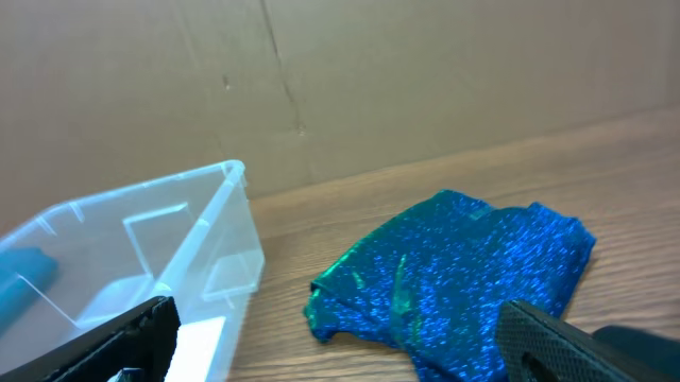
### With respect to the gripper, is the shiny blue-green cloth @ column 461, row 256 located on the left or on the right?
Right

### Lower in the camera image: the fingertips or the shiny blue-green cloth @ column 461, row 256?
The fingertips

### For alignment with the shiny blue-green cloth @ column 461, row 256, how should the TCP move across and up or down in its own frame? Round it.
Right by 12 centimetres, down by 13 centimetres

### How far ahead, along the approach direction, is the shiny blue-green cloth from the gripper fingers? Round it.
21 centimetres

